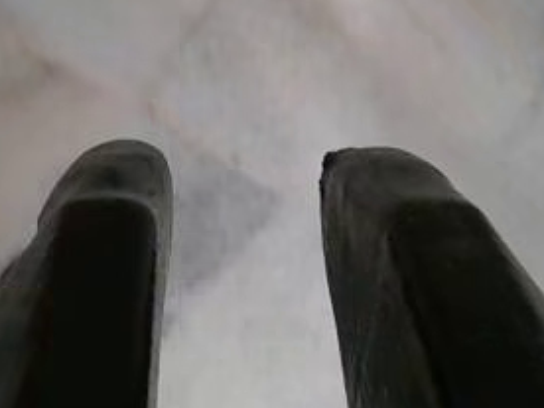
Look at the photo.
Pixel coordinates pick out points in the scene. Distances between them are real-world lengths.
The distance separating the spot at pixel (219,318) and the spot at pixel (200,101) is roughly 18 cm.
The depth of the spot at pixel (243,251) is 67 cm.
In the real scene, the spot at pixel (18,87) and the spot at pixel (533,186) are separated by 44 cm, point to point.
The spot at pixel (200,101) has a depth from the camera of 65 cm.
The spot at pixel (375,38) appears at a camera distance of 68 cm.
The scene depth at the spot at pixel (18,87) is 63 cm.
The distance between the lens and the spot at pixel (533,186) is 72 cm.
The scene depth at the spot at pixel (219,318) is 67 cm.
